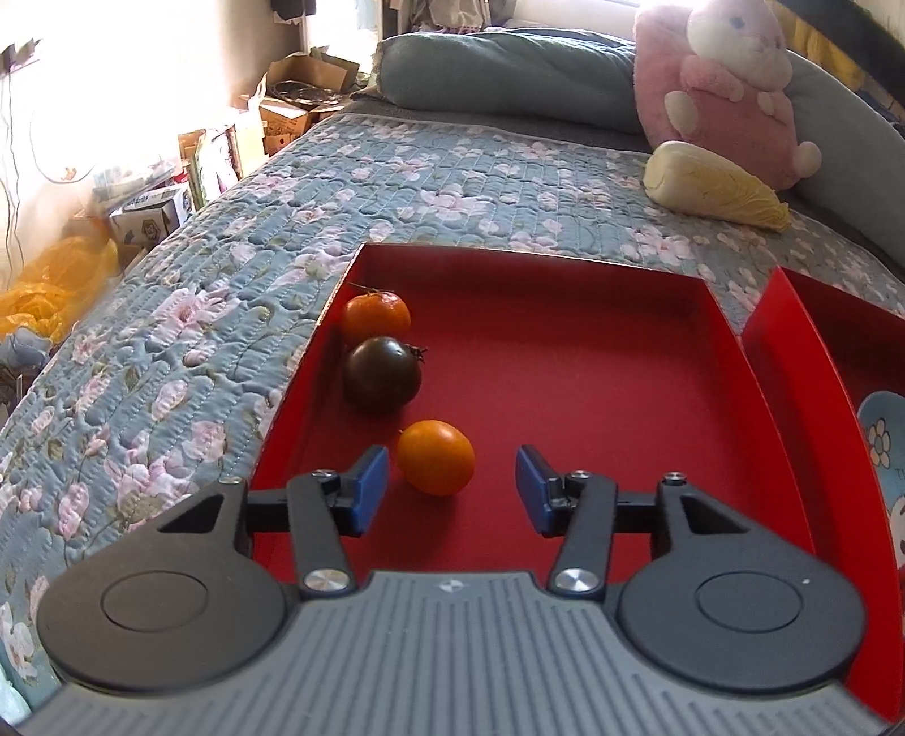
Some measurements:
**Question:** Estimate the real-world distance between the red-orange tomato at pixel 375,317 and the orange tomato at pixel 435,457. A rough figure will do.
**Answer:** 9 centimetres.

**Question:** I'd like to know which is nearer the camera: the dark tomato at pixel 382,373 or the floral quilt at pixel 226,317.
**Answer:** The dark tomato.

**Question:** Am I right that the orange tomato at pixel 435,457 is wider than 2 centimetres? (yes/no)
**Answer:** Yes.

**Question:** Give me the direct distance from the dark tomato at pixel 382,373 to the floral quilt at pixel 226,317. A rough figure will do.
**Answer:** 14 centimetres.

**Question:** For my depth test, please say which of the red-orange tomato at pixel 375,317 and the orange tomato at pixel 435,457 is the farther object.
**Answer:** The red-orange tomato.

